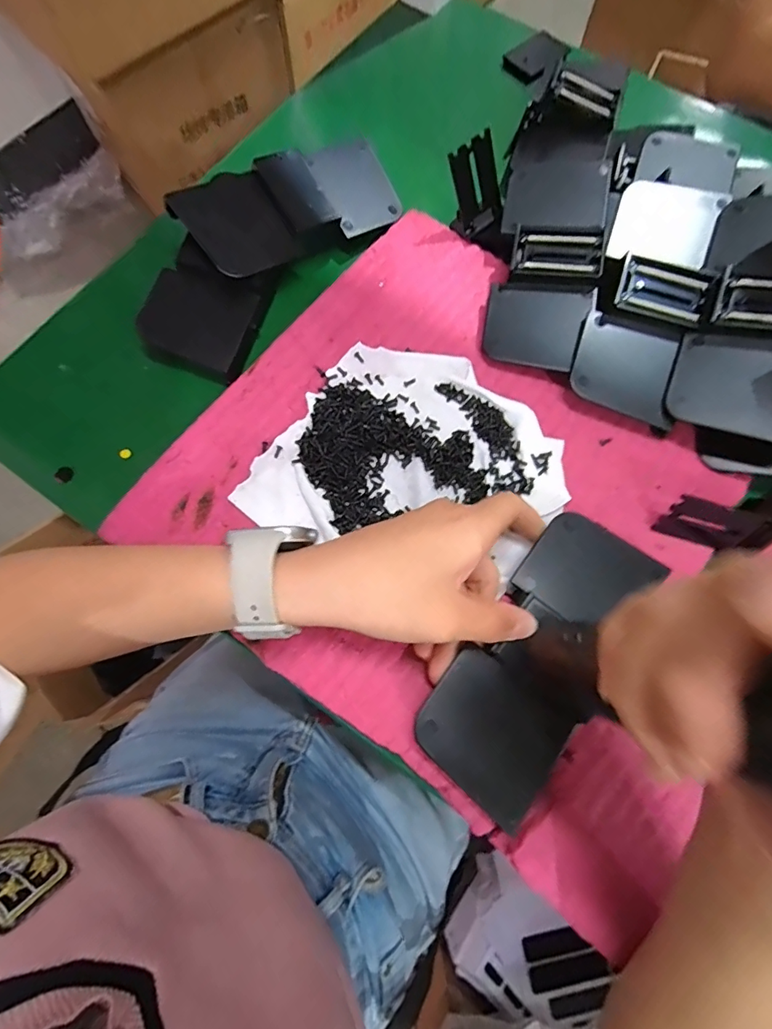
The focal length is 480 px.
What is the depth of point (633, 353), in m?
0.297
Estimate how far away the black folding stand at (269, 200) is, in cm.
35.0
